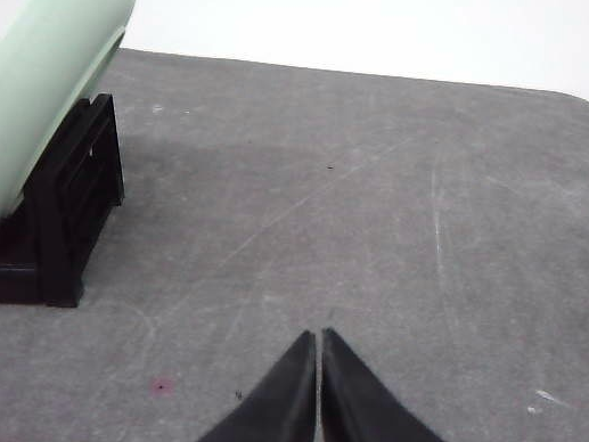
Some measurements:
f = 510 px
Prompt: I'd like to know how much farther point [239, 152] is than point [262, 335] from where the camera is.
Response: It's 18 centimeters deeper.

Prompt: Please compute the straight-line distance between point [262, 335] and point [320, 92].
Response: It comes to 40 centimeters.

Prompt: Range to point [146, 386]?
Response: 25 centimeters from the camera.

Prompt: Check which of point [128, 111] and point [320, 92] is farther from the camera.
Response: That would be point [320, 92].

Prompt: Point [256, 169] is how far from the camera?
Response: The depth is 44 centimeters.

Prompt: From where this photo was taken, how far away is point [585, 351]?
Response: Approximately 29 centimeters.

